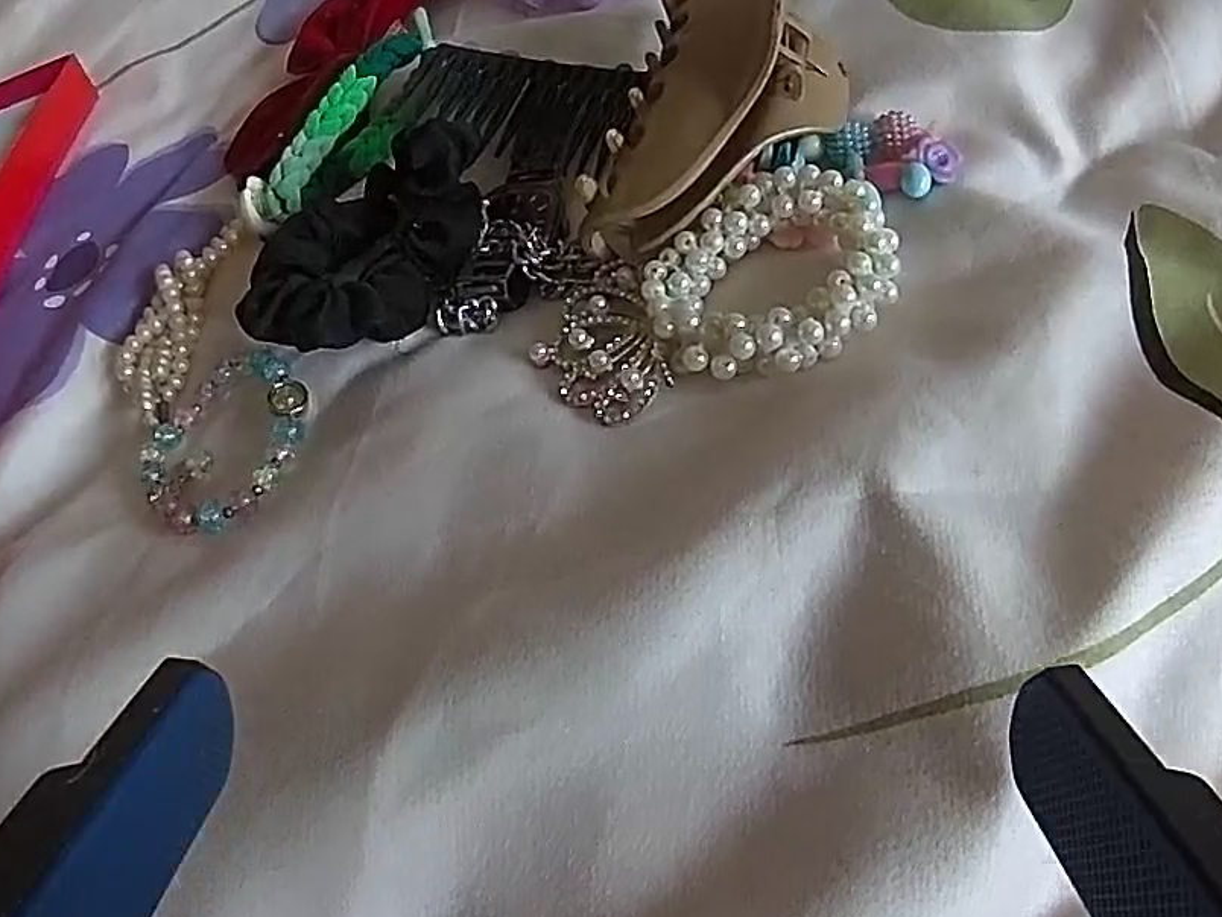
Q: Suppose a half-photo thumbnail must exclude the dark red velvet bow. Which half, left or right, should it show?
A: right
Q: In pixel coordinates where y counts downward from the top row, which of the dark red velvet bow or the black scrunchie has the smaller y value?
A: the dark red velvet bow
